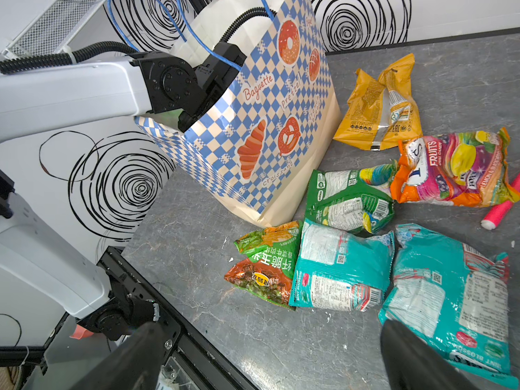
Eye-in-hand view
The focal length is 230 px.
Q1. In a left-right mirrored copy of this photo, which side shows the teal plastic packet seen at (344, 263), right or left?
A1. Left.

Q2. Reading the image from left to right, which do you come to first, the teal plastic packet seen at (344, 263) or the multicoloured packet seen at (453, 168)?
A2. The teal plastic packet.

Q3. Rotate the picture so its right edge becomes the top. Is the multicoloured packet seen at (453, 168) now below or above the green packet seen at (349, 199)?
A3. Above.

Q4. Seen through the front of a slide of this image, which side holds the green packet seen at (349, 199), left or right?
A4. Right.

